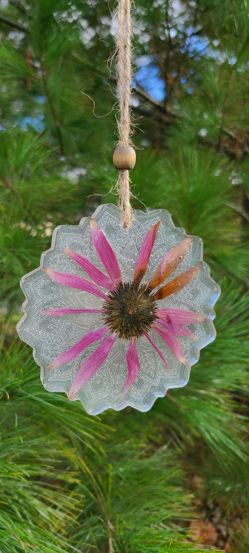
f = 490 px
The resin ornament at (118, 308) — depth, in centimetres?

about 23.3 cm

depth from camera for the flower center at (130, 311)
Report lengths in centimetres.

about 23.2 cm

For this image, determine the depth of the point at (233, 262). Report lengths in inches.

about 12.6 in

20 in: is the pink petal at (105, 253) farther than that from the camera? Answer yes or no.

no

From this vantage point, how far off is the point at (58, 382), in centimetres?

about 23.3 cm

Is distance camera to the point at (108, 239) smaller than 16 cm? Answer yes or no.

no

